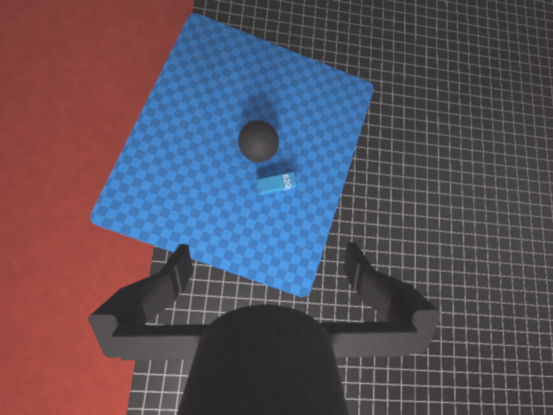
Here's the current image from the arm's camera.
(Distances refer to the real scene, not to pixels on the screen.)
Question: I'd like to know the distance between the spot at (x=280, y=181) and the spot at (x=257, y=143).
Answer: 2.4 inches

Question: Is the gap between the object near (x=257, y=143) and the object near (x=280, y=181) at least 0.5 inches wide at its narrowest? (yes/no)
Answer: yes

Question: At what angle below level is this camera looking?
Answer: 80°

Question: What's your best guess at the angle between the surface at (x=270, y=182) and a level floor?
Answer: 0°

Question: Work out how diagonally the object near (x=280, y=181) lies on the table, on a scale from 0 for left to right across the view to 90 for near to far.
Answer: 14°

